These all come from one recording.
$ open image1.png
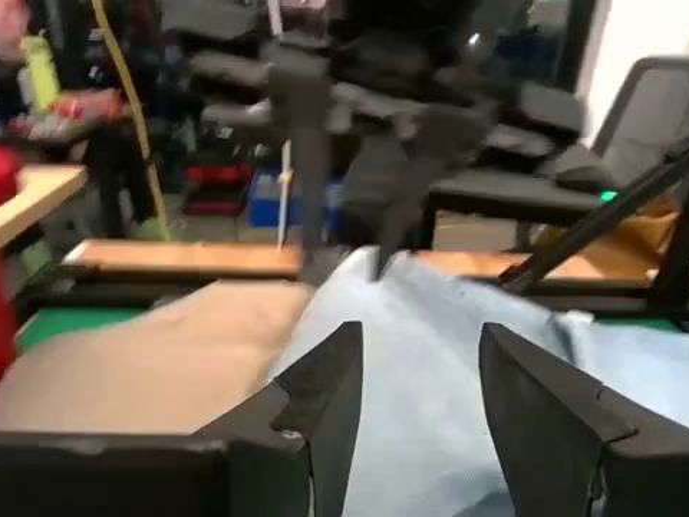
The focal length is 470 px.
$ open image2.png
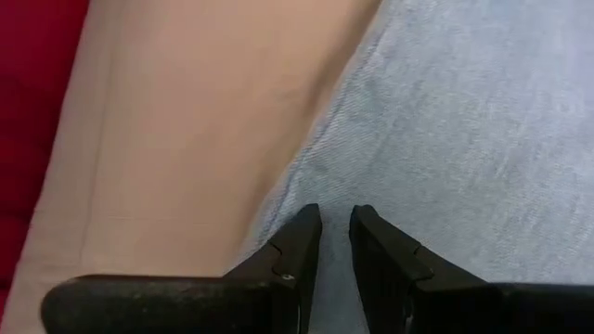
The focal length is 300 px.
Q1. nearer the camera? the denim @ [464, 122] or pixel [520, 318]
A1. Pixel [520, 318]

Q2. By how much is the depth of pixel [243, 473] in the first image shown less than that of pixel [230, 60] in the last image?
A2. 8.2 centimetres

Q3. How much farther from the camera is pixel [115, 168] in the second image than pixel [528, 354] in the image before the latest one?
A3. 3.2 centimetres

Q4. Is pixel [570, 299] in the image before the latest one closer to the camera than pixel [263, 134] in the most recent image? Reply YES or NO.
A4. NO

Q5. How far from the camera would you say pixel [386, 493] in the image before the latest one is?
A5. 20.7 centimetres

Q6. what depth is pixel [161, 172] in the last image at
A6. 11.4 centimetres

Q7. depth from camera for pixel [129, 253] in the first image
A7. 63.4 centimetres

